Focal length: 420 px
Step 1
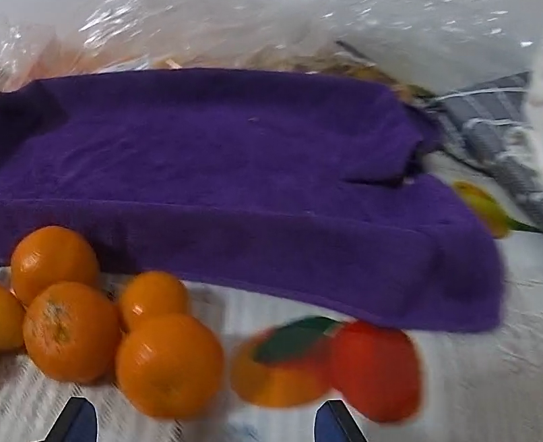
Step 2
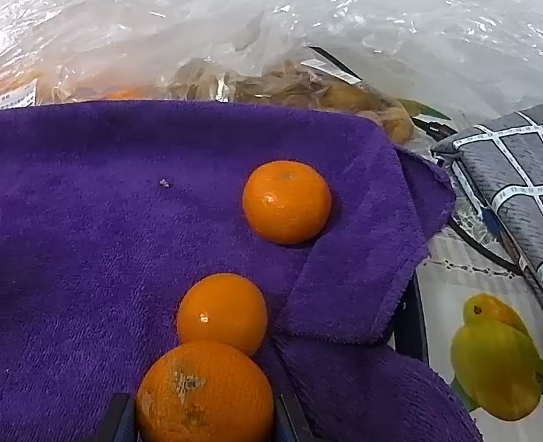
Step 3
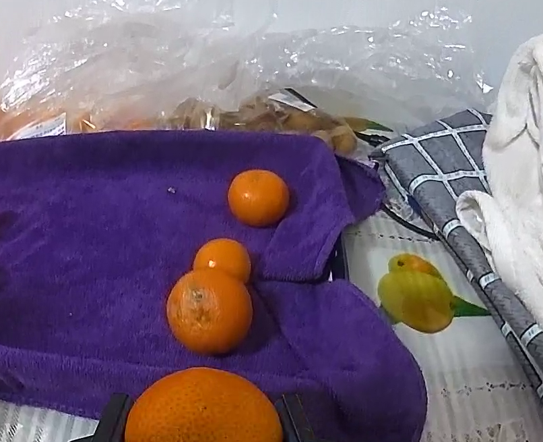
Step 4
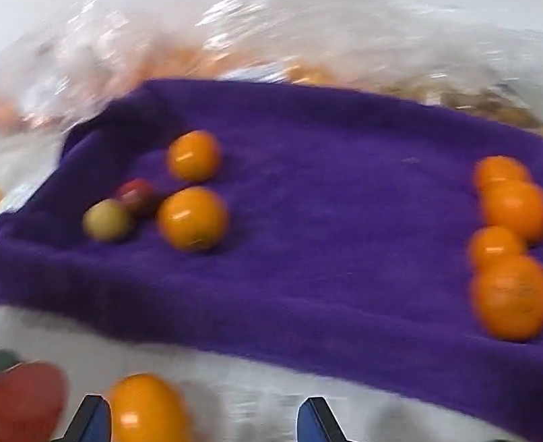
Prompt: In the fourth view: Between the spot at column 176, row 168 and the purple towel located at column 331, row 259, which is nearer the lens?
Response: the purple towel located at column 331, row 259

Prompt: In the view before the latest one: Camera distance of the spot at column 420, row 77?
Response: approx. 29.6 centimetres

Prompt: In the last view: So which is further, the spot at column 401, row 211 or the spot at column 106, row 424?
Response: the spot at column 401, row 211

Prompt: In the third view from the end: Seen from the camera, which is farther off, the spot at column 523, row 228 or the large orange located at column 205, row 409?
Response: the spot at column 523, row 228

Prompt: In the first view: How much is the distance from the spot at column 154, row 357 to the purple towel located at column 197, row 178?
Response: approx. 15.1 centimetres

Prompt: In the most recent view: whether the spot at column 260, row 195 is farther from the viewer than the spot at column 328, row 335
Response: yes

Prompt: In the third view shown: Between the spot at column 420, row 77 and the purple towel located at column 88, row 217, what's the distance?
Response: approx. 26.9 centimetres

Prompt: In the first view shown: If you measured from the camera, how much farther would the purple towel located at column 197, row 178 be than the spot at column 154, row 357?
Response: approx. 13.2 centimetres

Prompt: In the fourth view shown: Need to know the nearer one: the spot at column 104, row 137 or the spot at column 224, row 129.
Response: the spot at column 104, row 137

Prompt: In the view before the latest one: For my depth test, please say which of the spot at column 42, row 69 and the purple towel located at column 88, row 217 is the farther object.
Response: the spot at column 42, row 69

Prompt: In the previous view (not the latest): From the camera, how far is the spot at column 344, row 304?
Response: approx. 19.0 centimetres

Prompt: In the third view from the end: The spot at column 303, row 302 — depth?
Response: approx. 15.6 centimetres

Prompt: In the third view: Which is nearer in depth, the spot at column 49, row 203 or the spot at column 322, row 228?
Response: the spot at column 322, row 228

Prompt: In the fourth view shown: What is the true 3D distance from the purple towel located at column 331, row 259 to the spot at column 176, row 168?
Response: approx. 11.3 centimetres

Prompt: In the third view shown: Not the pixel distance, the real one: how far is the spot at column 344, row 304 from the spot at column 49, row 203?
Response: approx. 23.4 centimetres

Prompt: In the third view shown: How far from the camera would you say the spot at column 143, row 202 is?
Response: approx. 29.1 centimetres

